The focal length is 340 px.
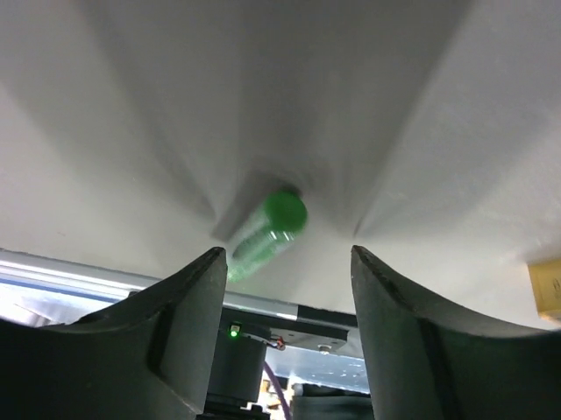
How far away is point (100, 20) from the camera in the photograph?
3.06 inches

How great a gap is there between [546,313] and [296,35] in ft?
0.471

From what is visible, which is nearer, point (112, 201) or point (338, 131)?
point (338, 131)

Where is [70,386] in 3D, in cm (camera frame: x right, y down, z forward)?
(-3.3, 2.7, 5.2)

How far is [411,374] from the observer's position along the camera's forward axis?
71mm

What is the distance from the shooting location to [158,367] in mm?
76

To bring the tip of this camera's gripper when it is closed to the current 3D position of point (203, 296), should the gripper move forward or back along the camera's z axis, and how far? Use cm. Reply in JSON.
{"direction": "back", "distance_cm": 3.7}

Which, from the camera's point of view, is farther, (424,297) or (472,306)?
(472,306)

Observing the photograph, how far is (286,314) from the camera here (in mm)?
296

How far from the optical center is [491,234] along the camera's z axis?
132 mm

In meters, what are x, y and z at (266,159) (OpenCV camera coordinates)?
(-0.006, -0.017, 0.113)

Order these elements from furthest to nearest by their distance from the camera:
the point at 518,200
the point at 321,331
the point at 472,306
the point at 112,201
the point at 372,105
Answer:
the point at 321,331 → the point at 472,306 → the point at 112,201 → the point at 518,200 → the point at 372,105

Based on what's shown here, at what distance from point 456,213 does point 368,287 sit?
0.044 m

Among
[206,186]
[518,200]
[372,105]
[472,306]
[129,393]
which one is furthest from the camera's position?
[472,306]

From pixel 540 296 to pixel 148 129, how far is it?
16.4cm

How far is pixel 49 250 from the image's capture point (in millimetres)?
241

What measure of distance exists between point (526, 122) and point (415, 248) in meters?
0.078

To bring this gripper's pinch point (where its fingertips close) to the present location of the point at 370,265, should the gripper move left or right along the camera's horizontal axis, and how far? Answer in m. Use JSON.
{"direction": "right", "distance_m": 0.028}

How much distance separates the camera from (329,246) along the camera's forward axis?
16.3 cm

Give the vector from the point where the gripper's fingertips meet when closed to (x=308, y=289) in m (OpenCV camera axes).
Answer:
(0.014, 0.033, 0.076)

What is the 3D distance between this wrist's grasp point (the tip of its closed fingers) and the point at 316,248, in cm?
2.4

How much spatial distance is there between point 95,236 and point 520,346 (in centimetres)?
21.3

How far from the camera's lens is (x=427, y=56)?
7.3cm

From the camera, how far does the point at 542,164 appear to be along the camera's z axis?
0.096 meters

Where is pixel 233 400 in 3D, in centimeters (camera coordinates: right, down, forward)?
(-4.3, 15.7, 28.1)

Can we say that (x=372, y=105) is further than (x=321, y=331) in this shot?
No

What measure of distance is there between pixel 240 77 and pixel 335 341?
11.26 inches
